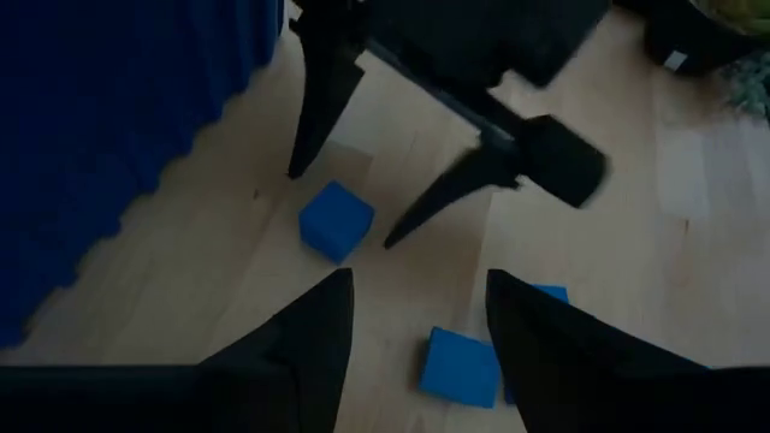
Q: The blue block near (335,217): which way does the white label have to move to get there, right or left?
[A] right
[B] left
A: [B]
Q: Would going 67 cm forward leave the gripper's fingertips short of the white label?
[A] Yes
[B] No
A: [B]
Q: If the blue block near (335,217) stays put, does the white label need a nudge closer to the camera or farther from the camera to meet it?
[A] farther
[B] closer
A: [B]
